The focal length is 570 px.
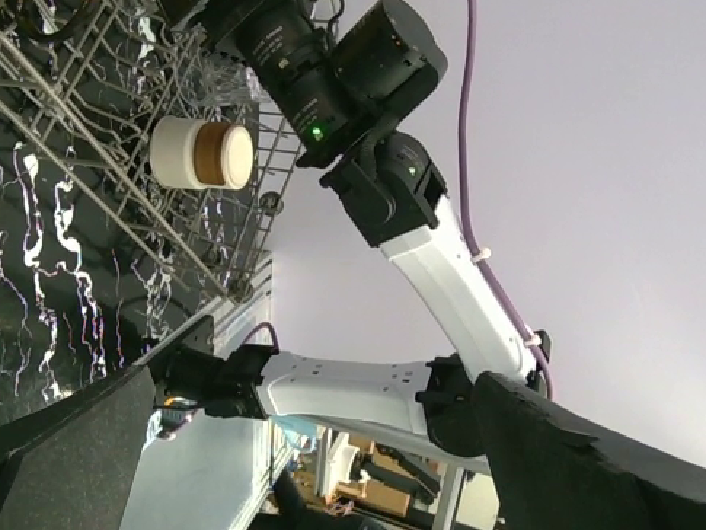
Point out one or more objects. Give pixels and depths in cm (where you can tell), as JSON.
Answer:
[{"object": "brown-and-cream cup", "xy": [203, 153], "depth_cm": 55.7}, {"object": "rack", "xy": [70, 98]}]

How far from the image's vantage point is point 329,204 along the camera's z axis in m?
0.91

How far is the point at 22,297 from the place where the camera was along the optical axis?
0.46m

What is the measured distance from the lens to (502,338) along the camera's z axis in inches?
19.41

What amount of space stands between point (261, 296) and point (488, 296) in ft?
1.81

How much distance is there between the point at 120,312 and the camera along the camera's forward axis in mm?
597

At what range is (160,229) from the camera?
24.15 inches

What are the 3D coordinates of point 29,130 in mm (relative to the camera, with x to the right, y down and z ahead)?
(-232, -97, 396)

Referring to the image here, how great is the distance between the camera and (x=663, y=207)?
77.0 centimetres

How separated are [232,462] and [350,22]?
2.458 ft

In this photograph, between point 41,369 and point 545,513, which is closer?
point 545,513

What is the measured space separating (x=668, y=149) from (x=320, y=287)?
54.3cm

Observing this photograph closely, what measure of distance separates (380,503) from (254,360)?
3814 millimetres

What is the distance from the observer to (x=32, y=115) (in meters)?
0.44

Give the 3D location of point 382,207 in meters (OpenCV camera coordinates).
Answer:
(0.021, -0.043, 0.430)

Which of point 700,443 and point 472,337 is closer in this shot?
point 472,337

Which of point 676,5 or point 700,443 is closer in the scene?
point 676,5

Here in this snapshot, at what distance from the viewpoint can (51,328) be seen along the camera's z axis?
1.647 feet
